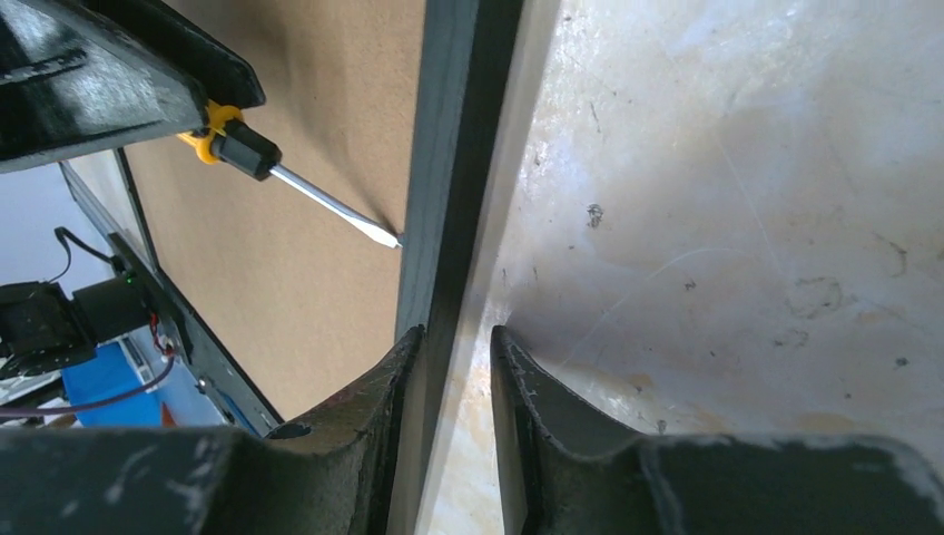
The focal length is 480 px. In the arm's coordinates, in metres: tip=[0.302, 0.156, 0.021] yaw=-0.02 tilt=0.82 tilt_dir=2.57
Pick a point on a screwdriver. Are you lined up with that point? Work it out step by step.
Screwdriver: pixel (227, 142)
Spot straight below the gripper: (480, 323)
Error right in the picture ~ -0.068 m
Error up in the picture ~ 0.054 m
Picture right, in the arm's axes = (cos(yaw), sin(yaw)) = (cos(-0.02), sin(-0.02)) = (1.000, -0.020)
Picture up, in the arm's axes = (-sin(yaw), cos(yaw)) = (0.020, 1.000)
Move = error right * picture right + error up * picture up = -0.068 * (1.000, -0.020) + 0.054 * (0.020, 1.000) = (-0.067, 0.055) m
Goal = tip + move = (0.302, 0.156) + (-0.067, 0.055) = (0.235, 0.211) m
Length of the move = sqrt((-0.067)**2 + 0.055**2) = 0.087 m
Lined up (within 0.02 m)? 0.087 >= 0.02, so no
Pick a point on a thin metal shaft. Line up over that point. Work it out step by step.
Thin metal shaft: pixel (355, 217)
Spot straight below the gripper: (480, 323)
Error right in the picture ~ -0.042 m
Error up in the picture ~ 0.029 m
Picture right, in the arm's axes = (cos(yaw), sin(yaw)) = (cos(-0.02), sin(-0.02)) = (1.000, -0.020)
Picture up, in the arm's axes = (-sin(yaw), cos(yaw)) = (0.020, 1.000)
Move = error right * picture right + error up * picture up = -0.042 * (1.000, -0.020) + 0.029 * (0.020, 1.000) = (-0.041, 0.030) m
Goal = tip + move = (0.302, 0.156) + (-0.041, 0.030) = (0.261, 0.186) m
Length of the move = sqrt((-0.041)**2 + 0.030**2) = 0.051 m
Lined up already (within 0.02 m)? 0.051 >= 0.02, so no
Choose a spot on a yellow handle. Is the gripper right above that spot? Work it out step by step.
Yellow handle: pixel (220, 114)
Spot straight below the gripper: (480, 323)
Error right in the picture ~ -0.071 m
Error up in the picture ~ 0.062 m
Picture right, in the arm's axes = (cos(yaw), sin(yaw)) = (cos(-0.02), sin(-0.02)) = (1.000, -0.020)
Picture up, in the arm's axes = (-sin(yaw), cos(yaw)) = (0.020, 1.000)
Move = error right * picture right + error up * picture up = -0.071 * (1.000, -0.020) + 0.062 * (0.020, 1.000) = (-0.070, 0.063) m
Goal = tip + move = (0.302, 0.156) + (-0.070, 0.063) = (0.232, 0.219) m
Length of the move = sqrt((-0.070)**2 + 0.063**2) = 0.094 m
Lined up (within 0.02 m)? 0.094 >= 0.02, so no
